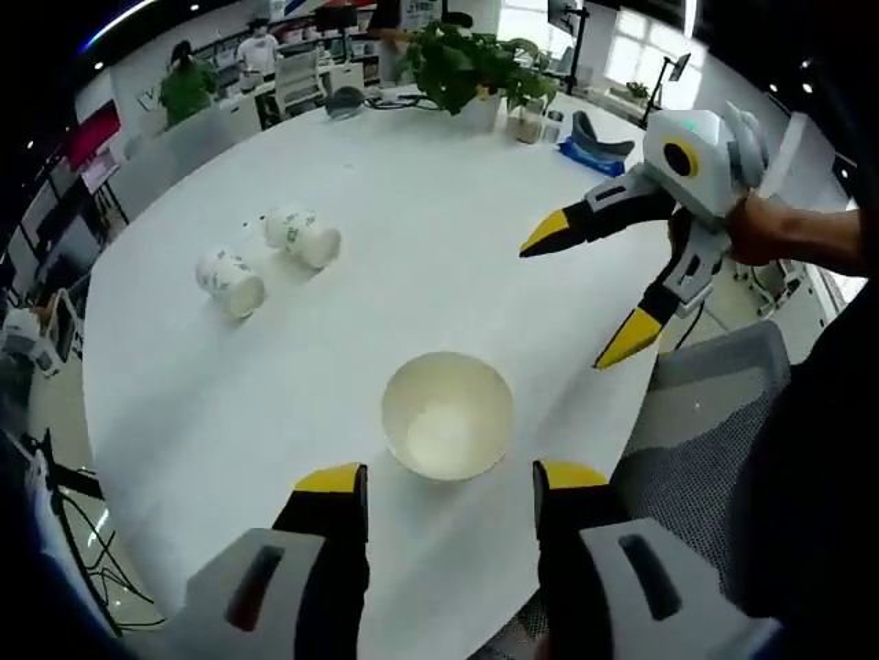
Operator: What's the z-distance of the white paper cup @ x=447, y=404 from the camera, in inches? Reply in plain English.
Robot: The white paper cup @ x=447, y=404 is at a depth of 6.2 inches.
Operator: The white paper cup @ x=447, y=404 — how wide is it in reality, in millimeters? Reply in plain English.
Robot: Side to side, the width of the white paper cup @ x=447, y=404 is about 70 millimeters.
